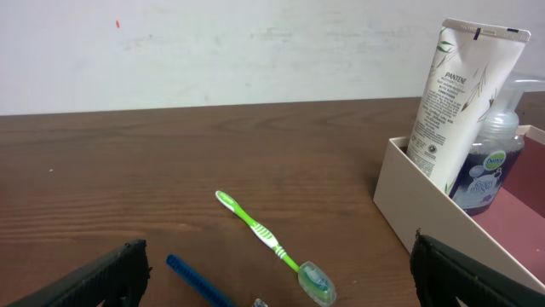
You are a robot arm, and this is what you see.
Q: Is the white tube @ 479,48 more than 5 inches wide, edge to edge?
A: No
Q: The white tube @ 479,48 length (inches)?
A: 4.8
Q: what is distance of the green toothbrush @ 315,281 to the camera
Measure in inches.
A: 9.3
